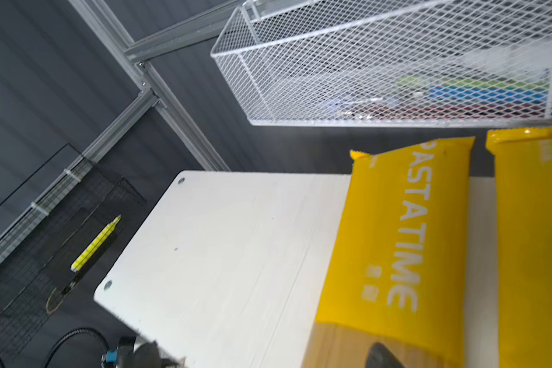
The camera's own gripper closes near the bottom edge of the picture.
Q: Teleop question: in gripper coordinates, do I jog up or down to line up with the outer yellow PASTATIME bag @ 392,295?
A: Shift down.
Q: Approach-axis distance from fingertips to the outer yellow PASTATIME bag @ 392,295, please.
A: It's 6.1 cm.
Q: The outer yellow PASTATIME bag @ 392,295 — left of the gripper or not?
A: no
